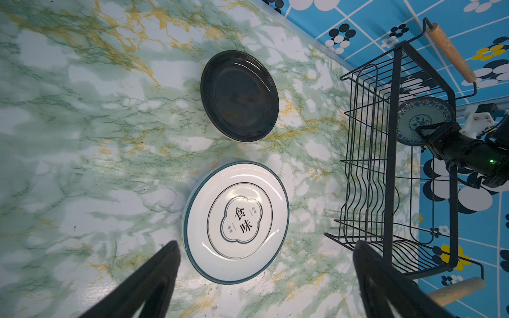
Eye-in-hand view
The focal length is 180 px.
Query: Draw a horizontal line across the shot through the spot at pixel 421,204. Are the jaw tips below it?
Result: yes
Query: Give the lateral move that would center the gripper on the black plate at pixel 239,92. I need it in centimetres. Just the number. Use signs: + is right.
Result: -4.3
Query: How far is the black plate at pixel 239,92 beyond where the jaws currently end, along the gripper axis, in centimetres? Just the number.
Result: 27.4
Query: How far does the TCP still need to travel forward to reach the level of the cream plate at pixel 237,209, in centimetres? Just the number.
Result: 16.4
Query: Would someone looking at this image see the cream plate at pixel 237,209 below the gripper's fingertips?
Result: no
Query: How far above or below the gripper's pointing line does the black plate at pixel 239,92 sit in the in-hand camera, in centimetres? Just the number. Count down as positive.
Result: -2.9
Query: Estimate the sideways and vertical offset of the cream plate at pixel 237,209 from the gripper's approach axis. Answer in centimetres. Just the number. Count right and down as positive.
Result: -4.2, 13.2
